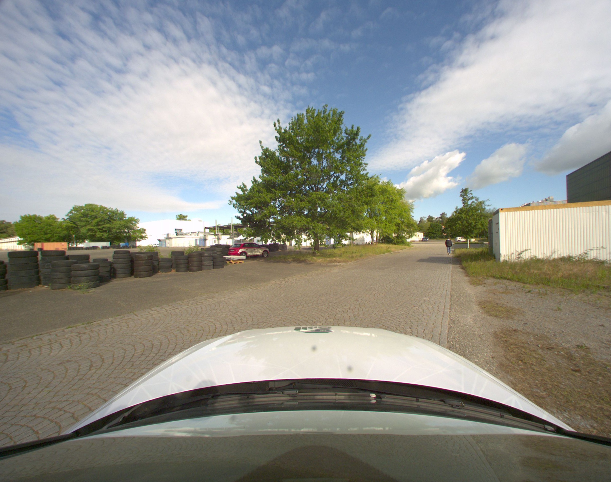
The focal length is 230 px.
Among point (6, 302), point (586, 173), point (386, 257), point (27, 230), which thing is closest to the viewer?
point (6, 302)

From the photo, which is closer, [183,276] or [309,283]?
[309,283]

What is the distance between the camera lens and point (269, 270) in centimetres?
1191

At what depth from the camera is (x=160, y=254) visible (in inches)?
498

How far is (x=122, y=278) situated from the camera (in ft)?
31.8

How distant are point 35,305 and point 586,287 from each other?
14.3m

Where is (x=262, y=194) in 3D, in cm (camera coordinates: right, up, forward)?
(-301, 285, 1468)

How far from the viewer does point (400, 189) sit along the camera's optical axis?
1263 inches

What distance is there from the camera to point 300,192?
17.4 m

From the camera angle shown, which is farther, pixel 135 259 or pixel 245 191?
pixel 245 191

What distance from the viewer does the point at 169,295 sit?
6.58 metres

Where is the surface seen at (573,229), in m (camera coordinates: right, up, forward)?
(11.02, 0.42, 9.54)

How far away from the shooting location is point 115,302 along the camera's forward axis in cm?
585

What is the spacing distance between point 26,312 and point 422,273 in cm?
1213

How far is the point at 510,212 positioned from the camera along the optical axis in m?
10.6

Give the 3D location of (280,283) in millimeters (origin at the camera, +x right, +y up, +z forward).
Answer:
(-1095, -1600, 8437)

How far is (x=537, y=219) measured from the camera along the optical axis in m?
10.1

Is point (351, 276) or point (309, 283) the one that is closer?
point (309, 283)

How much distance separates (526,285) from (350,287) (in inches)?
202

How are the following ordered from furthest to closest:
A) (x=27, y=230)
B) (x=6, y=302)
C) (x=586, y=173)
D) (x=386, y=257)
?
(x=27, y=230) → (x=586, y=173) → (x=386, y=257) → (x=6, y=302)

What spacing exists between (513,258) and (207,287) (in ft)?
43.4

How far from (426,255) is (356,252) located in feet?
20.0

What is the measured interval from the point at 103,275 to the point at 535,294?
14.3 meters
